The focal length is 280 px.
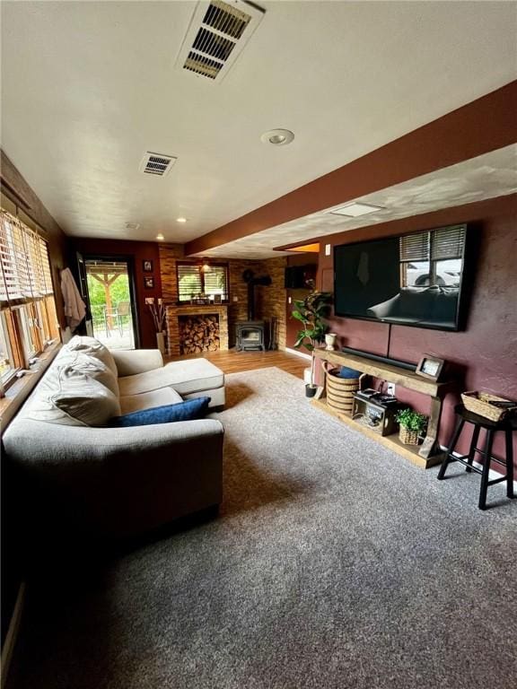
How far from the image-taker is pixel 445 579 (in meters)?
1.41

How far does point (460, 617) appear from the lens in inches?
49.0

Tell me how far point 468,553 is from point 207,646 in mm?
1417

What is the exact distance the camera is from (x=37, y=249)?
2.71 metres

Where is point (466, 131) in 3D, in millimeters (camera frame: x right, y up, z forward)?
(955, 979, 1292)

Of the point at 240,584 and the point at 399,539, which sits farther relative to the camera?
the point at 399,539

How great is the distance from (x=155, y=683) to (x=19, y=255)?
264cm

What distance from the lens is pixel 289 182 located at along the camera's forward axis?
7.51ft

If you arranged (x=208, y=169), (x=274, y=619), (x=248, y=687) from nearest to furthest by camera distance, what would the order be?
(x=248, y=687)
(x=274, y=619)
(x=208, y=169)

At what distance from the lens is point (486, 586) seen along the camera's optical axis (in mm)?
1376

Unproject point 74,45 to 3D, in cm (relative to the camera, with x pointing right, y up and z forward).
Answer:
(-65, 106, 100)

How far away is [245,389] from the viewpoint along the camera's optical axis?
394 centimetres

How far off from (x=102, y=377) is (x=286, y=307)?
4.53m

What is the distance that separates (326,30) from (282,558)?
2.27m

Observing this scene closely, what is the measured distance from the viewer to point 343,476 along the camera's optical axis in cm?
218

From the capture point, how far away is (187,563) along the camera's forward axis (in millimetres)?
1486

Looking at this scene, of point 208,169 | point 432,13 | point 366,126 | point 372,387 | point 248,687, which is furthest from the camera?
point 372,387

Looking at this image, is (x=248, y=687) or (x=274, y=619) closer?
(x=248, y=687)

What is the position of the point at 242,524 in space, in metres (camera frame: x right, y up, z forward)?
(-0.10, -1.11, 1.73)

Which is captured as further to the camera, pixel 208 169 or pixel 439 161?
pixel 208 169

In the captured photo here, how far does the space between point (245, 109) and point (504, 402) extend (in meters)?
2.42

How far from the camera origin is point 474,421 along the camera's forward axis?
1883mm

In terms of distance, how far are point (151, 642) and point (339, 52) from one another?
241 cm
